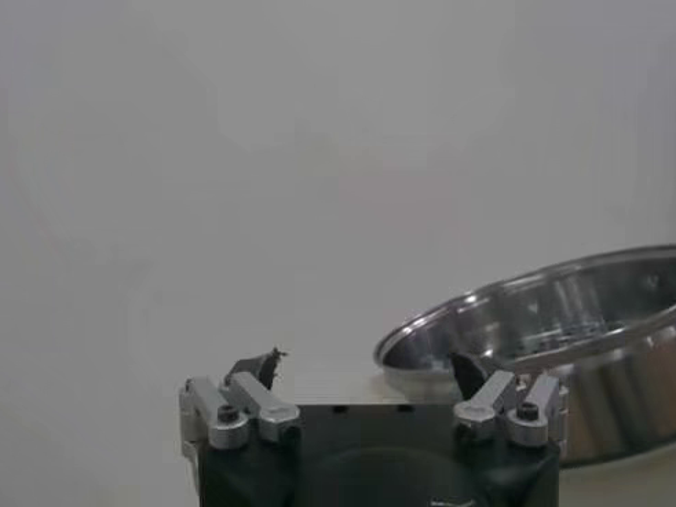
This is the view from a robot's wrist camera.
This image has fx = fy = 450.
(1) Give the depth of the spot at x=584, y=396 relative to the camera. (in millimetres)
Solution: That's 265 millimetres.
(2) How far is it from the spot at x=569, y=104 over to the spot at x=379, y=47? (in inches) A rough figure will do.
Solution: Best guess: 14 inches.
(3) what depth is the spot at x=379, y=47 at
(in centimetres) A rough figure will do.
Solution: About 71 centimetres.
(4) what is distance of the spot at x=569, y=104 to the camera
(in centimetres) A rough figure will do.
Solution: Estimated at 79 centimetres.
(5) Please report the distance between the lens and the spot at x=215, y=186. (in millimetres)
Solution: Looks like 652 millimetres.
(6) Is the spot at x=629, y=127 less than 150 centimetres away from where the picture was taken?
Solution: yes
